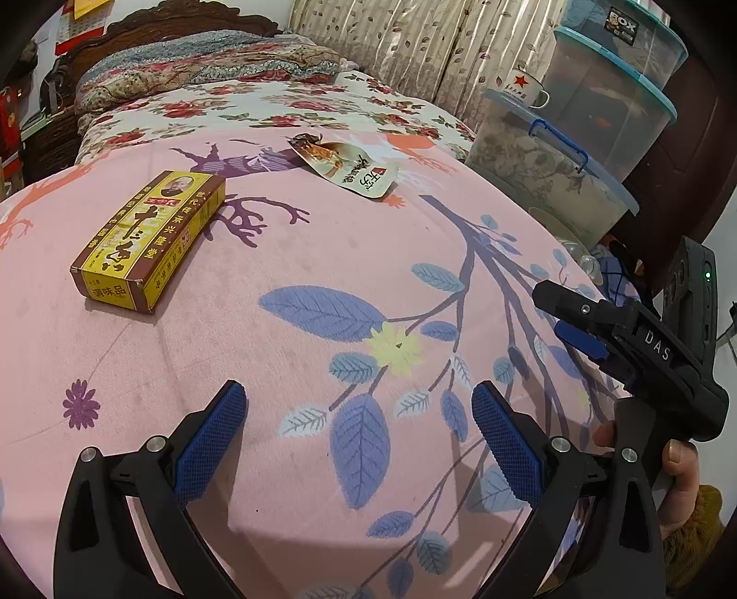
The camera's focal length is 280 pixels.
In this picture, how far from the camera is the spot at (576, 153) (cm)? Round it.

That's 39 cm.

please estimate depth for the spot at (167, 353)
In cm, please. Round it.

Roughly 11 cm from the viewpoint.

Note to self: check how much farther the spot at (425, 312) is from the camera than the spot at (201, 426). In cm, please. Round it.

The gap is 11 cm.

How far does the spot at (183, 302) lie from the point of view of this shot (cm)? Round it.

The camera is 13 cm from the spot at (183, 302).

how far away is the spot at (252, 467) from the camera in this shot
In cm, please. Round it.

About 10 cm.

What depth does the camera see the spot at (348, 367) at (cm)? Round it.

Roughly 14 cm.

